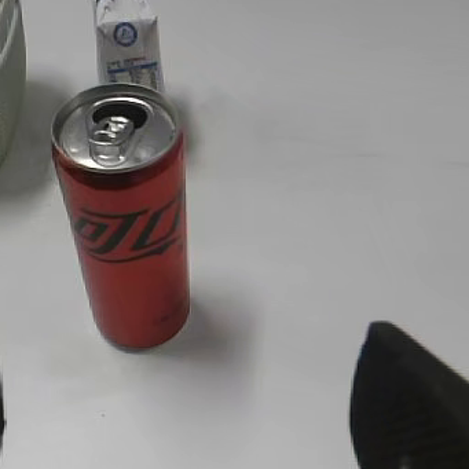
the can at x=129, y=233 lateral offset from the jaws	0.018 metres to the left
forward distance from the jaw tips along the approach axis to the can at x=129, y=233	0.161 metres
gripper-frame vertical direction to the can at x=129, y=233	down
